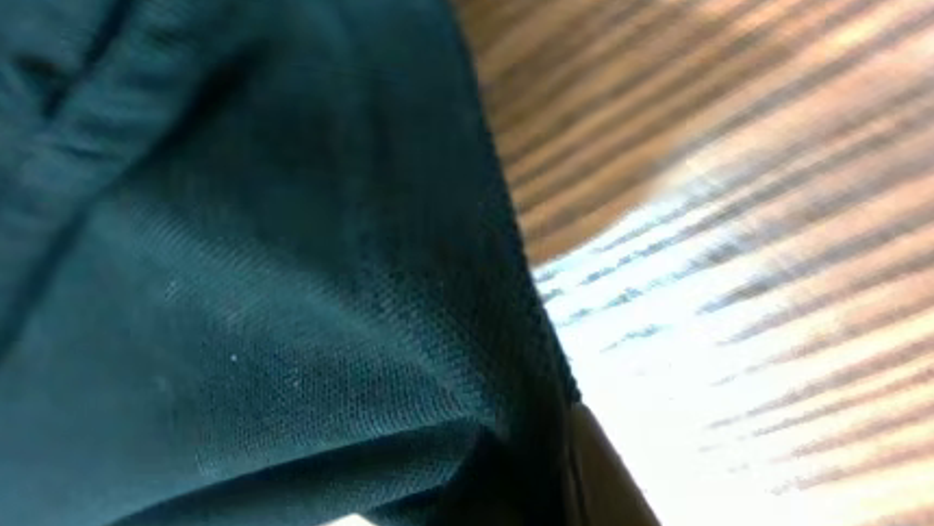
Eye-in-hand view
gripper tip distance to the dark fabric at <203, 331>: 75mm.
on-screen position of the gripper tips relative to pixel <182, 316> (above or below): Below.
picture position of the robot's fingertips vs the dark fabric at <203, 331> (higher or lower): Lower.
